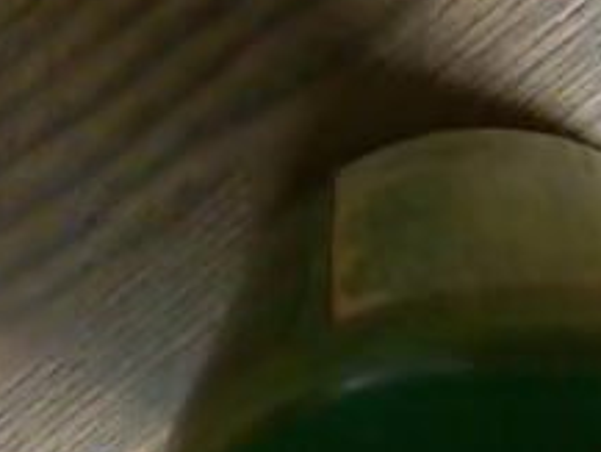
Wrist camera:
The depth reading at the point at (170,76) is five inches.
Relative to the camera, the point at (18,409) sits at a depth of five inches.
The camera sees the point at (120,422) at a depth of five inches.
